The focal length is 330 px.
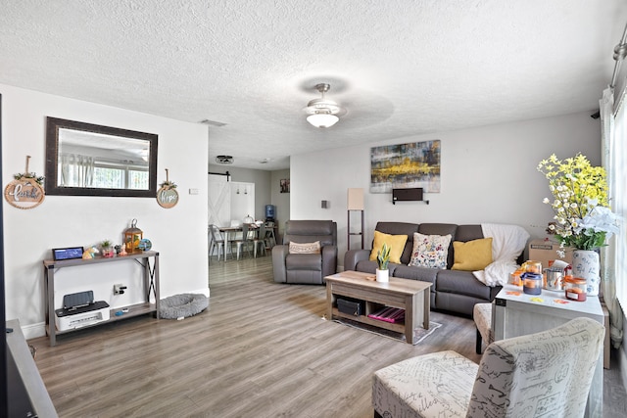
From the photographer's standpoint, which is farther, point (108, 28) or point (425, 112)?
point (425, 112)

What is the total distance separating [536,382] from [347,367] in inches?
68.7

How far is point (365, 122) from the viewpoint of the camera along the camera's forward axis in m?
4.28

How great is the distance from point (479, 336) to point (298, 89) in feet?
8.87

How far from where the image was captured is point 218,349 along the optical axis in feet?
9.37

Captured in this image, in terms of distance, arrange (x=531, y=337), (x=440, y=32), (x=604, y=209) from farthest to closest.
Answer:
(x=440, y=32) > (x=604, y=209) > (x=531, y=337)

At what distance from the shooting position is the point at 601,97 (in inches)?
128

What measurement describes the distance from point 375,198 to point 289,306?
2.44 metres

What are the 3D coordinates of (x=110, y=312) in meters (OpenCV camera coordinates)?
(-2.09, 1.07, 3.39)

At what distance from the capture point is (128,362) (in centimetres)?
264

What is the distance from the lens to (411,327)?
2979 millimetres

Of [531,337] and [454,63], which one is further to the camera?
[454,63]

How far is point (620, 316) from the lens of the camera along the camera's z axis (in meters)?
2.58

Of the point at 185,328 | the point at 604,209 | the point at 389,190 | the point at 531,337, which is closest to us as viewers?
the point at 531,337

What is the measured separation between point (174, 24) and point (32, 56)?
1278 millimetres

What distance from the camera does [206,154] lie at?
4430mm

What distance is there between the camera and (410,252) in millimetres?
4598

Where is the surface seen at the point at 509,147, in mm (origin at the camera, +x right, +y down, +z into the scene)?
(2536, -797, 4246)

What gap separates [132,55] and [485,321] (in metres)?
3.28

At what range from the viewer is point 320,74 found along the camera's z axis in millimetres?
2760

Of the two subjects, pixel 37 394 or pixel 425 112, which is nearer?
pixel 37 394

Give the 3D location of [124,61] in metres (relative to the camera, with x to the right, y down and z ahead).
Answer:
(-1.44, -1.13, 2.50)

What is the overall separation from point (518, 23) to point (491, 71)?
2.33 feet
